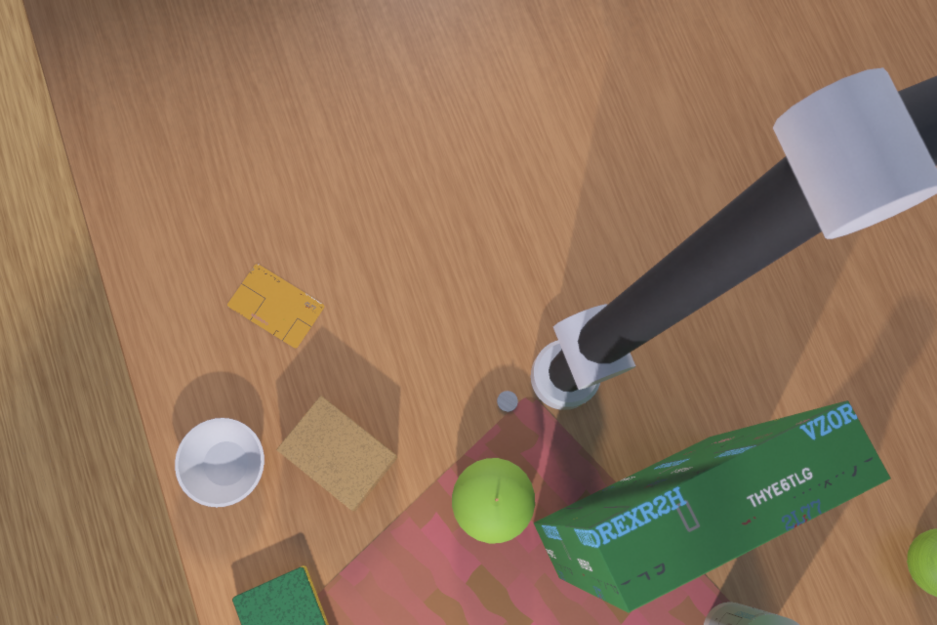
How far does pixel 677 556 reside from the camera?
588 millimetres

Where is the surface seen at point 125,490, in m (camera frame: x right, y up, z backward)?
(-0.642, -0.333, -1.678)

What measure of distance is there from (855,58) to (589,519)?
2.207 ft

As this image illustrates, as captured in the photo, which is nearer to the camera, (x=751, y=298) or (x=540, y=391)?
(x=540, y=391)

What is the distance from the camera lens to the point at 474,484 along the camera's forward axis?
829 mm

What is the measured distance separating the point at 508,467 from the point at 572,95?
1.383 ft

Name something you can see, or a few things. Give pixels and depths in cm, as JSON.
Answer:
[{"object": "card", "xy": [275, 306], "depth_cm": 92.5}, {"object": "box", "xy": [337, 453], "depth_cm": 85.2}]

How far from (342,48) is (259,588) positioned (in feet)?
1.883

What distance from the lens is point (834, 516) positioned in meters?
0.906

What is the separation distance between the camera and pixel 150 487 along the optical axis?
1.682m

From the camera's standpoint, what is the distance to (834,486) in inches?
23.72

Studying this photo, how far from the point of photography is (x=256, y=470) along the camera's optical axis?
876mm

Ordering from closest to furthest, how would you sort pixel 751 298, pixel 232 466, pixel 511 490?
1. pixel 511 490
2. pixel 232 466
3. pixel 751 298

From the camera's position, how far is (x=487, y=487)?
2.705 ft

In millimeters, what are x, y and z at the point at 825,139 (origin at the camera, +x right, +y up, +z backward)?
(151, 74, -381)

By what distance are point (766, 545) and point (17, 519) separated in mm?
1373

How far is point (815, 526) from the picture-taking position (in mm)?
903

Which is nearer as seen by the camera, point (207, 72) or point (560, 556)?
point (560, 556)
